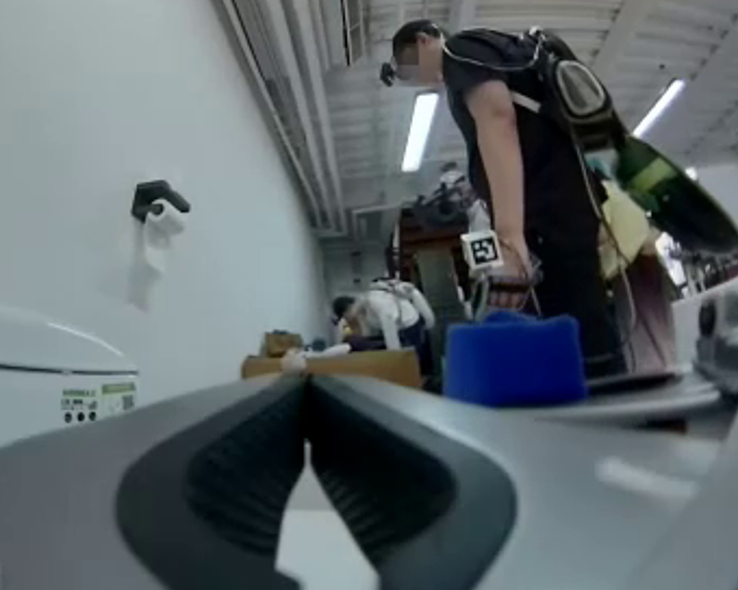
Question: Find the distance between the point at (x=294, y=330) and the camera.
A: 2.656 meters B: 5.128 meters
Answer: A: 2.656 meters

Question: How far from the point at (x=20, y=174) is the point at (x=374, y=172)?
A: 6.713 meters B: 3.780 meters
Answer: B: 3.780 meters

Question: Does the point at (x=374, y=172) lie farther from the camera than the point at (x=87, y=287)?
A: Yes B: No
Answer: A: Yes

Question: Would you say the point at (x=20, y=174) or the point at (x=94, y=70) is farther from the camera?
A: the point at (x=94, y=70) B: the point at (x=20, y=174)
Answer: A: the point at (x=94, y=70)

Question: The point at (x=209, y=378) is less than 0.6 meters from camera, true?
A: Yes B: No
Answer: B: No

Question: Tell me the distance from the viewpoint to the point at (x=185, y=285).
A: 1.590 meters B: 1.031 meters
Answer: B: 1.031 meters

